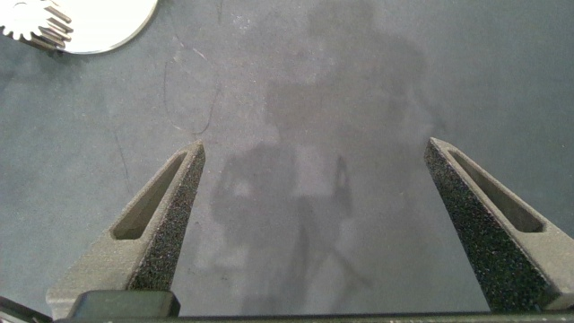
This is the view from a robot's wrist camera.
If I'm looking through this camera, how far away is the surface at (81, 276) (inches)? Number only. 2.6
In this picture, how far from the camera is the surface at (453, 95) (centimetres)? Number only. 28.4
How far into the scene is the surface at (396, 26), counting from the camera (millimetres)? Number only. 276
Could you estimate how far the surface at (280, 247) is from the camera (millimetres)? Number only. 278
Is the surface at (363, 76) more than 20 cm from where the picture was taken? Yep.
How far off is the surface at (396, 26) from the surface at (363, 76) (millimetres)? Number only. 58
